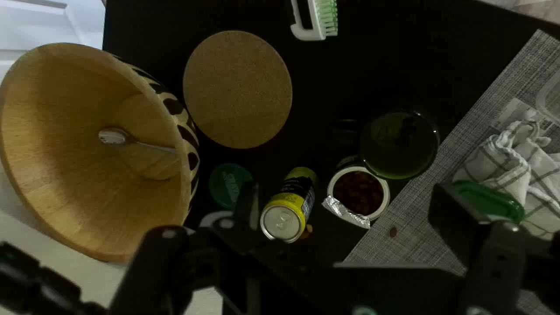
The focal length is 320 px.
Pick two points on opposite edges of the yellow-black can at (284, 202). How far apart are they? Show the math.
Actual span ≈ 5.8 cm
Opposite edges: (270, 198), (311, 210)
Span in the image = √((311 - 270)² + (210 - 198)²) = 43 px
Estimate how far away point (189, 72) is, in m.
0.52
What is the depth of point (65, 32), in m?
1.15
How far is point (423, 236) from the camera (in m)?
0.51
